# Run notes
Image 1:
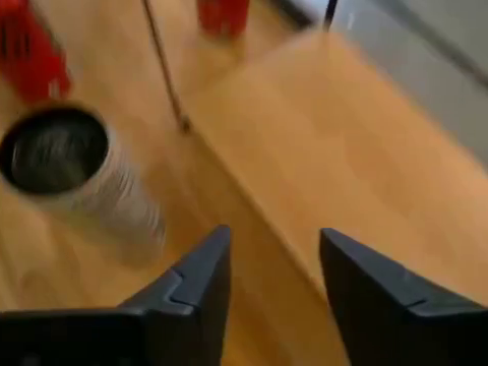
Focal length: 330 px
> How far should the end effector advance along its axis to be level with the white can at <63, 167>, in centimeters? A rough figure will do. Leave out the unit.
6
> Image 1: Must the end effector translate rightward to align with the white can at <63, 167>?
no
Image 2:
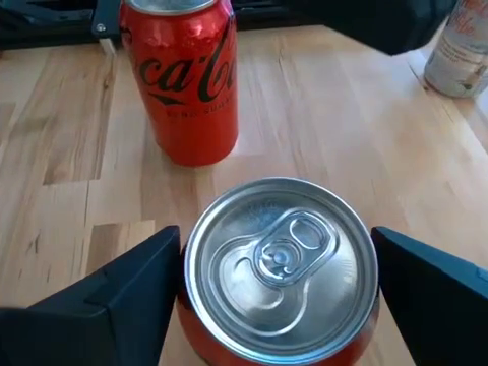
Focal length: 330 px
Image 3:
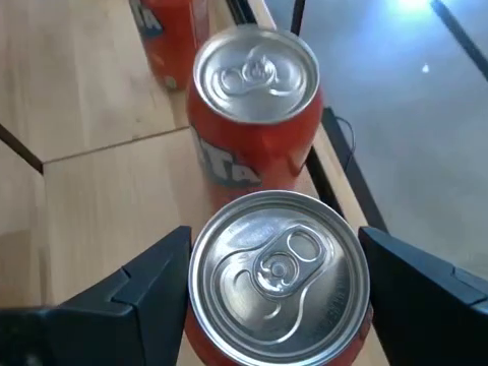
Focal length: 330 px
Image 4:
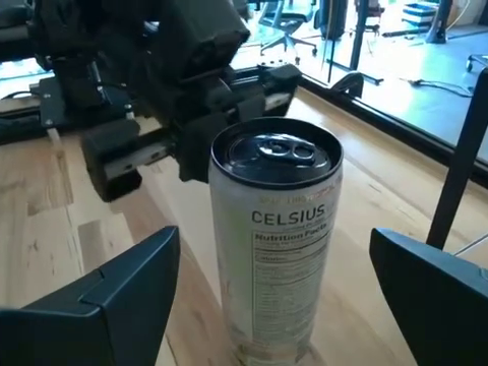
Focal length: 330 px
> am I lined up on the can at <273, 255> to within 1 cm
no
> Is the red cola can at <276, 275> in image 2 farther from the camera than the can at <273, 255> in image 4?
no
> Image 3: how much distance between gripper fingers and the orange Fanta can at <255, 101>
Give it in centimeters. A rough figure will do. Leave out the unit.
6
